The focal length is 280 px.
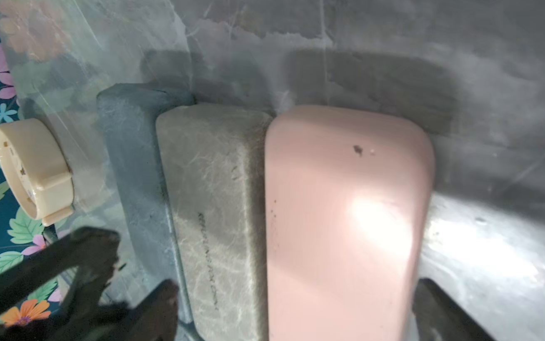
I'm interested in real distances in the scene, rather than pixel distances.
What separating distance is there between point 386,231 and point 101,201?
33.6 centimetres

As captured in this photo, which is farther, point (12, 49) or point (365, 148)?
point (12, 49)

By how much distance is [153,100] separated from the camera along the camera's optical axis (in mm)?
161

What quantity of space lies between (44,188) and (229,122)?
0.336 meters

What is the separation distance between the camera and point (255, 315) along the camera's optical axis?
165mm

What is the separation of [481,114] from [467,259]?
0.190 feet

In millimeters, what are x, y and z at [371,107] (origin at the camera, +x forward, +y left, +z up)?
(118, -43, 26)

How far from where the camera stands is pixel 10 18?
319mm

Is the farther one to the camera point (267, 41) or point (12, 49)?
point (12, 49)

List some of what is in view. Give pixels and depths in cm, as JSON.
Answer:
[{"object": "pink case", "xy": [343, 238], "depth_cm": 11.3}, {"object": "beige case", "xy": [213, 195], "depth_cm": 14.7}]

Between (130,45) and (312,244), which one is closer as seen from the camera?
(312,244)

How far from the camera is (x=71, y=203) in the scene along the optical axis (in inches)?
15.71

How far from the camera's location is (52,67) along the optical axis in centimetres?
29.7

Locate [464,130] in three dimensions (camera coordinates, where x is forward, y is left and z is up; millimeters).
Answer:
(101, -72, 14)

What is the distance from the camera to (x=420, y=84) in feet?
0.341

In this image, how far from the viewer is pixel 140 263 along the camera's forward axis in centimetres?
23.8

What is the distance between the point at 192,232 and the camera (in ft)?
0.563

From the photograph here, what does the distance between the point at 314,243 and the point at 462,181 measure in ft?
0.208
